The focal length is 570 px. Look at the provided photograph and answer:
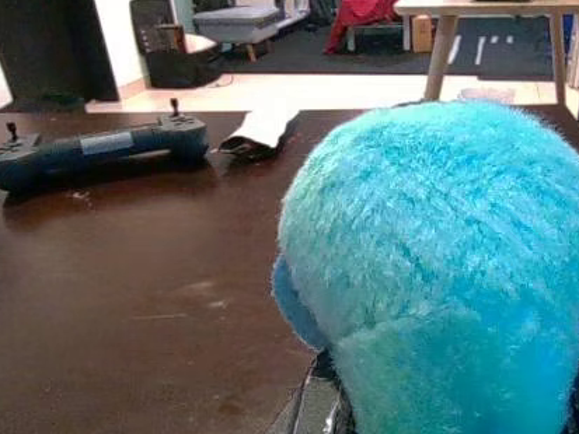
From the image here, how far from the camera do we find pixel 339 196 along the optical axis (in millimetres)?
79

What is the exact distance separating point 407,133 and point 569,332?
0.114 ft

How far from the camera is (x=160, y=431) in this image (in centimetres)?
27.4

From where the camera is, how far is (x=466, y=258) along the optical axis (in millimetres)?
68

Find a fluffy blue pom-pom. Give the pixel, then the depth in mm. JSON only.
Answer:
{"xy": [452, 325], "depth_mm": 66}

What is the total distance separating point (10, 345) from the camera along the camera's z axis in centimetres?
35.8

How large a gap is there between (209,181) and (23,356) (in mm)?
281

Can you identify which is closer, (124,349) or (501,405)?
(501,405)

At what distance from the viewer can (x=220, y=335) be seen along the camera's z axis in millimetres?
343

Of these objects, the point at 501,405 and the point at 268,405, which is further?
the point at 268,405

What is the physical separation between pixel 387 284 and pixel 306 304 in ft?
0.050

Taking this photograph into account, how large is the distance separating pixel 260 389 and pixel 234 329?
6.0 centimetres

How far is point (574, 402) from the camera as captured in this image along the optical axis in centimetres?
7.4

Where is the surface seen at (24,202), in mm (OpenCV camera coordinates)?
(-251, -13, 584)

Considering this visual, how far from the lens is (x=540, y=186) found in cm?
7.4

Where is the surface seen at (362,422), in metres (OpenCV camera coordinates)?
(0.009, 0.027, 0.073)

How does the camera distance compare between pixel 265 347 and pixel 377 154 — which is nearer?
pixel 377 154

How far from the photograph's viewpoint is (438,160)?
3.03 inches
